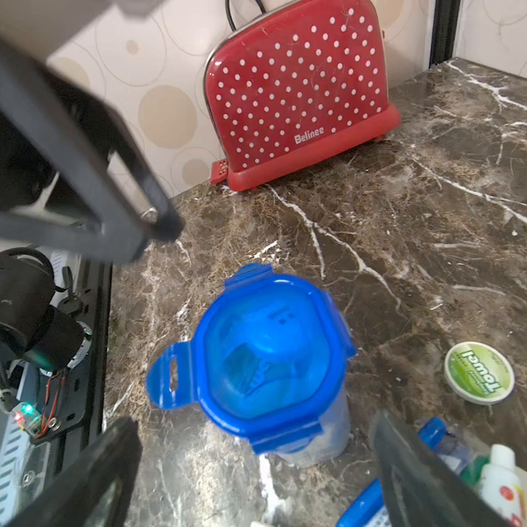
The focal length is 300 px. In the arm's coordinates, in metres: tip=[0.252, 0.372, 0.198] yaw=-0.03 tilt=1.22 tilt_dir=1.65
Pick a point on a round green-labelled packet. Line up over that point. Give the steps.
Round green-labelled packet: at (477, 368)
Where the gripper would land: (325, 501)
Error right in the picture: about 0.137 m
Error up in the picture: about 0.076 m
Picture right, in the arm's axes = (cos(yaw), sin(yaw)) = (cos(-0.03), sin(-0.03)) = (1.000, -0.030)
Picture up, in the arm's axes = (-sin(yaw), cos(yaw)) = (0.030, 1.000)
Move = error right * picture right + error up * picture up = 0.137 * (1.000, -0.030) + 0.076 * (0.030, 1.000) = (0.139, 0.072) m
New position = tip + move = (0.252, 0.372) + (0.139, 0.072) = (0.391, 0.444) m
Length of the move = sqrt(0.139^2 + 0.072^2) = 0.157 m
Lined up before moving (within 0.02 m)? 0.157 >= 0.02, so no
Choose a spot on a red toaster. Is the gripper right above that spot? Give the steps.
Red toaster: at (296, 83)
Where the gripper would land: (325, 501)
Error right in the picture: about 0.039 m (as if seen from straight overhead; perspective puts the point's pixel left of the landing spot)
Error up in the picture: about 0.405 m
Picture right, in the arm's axes = (cos(yaw), sin(yaw)) = (cos(-0.03), sin(-0.03)) = (1.000, -0.030)
Picture up, in the arm's axes = (-sin(yaw), cos(yaw)) = (0.030, 1.000)
Move = error right * picture right + error up * picture up = 0.039 * (1.000, -0.030) + 0.405 * (0.030, 1.000) = (0.051, 0.404) m
New position = tip + move = (0.252, 0.372) + (0.051, 0.404) = (0.303, 0.776) m
Length of the move = sqrt(0.051^2 + 0.404^2) = 0.407 m
Lined up (within 0.02 m)? 0.407 >= 0.02, so no
